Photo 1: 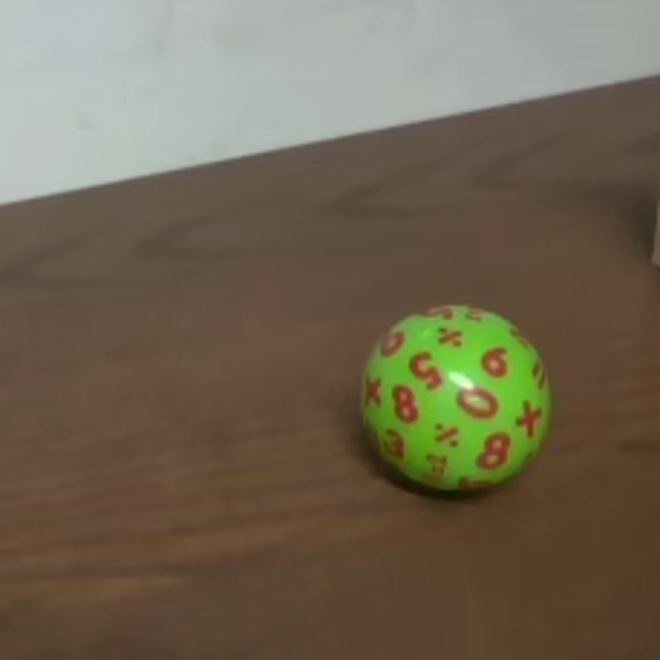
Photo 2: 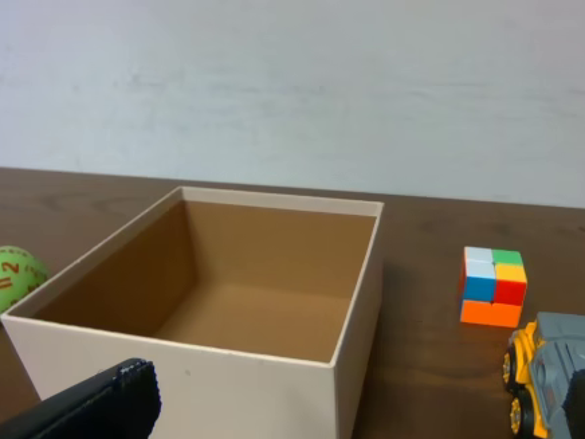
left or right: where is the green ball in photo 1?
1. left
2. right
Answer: 2
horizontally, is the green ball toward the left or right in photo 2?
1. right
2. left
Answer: 2
